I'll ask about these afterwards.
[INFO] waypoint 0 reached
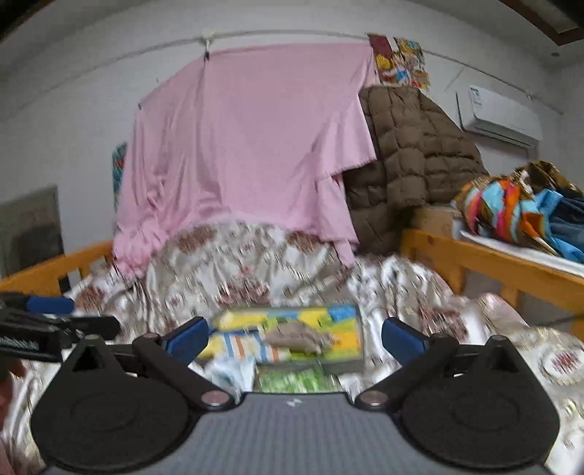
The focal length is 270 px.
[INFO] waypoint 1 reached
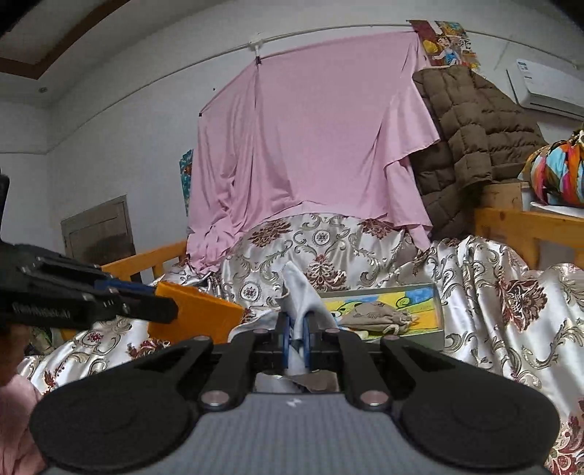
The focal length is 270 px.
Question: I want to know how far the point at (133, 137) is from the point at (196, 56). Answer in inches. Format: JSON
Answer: {"value_in": 25.0}

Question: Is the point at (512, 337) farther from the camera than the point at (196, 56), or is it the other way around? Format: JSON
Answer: {"value": "point at (196, 56)"}

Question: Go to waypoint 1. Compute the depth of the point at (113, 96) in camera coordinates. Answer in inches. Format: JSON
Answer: {"value_in": 52.6}

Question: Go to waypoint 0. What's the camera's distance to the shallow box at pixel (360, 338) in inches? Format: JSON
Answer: {"value_in": 20.2}

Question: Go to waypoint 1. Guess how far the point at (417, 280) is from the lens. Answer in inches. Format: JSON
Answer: {"value_in": 27.4}

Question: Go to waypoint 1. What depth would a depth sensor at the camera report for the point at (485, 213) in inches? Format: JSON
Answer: {"value_in": 24.6}

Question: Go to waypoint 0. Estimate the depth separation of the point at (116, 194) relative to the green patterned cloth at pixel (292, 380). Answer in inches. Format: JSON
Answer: {"value_in": 31.1}

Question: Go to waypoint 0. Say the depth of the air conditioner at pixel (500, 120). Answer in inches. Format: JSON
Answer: {"value_in": 44.3}

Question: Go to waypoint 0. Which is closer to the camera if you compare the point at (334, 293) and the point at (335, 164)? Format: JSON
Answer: {"value": "point at (334, 293)"}

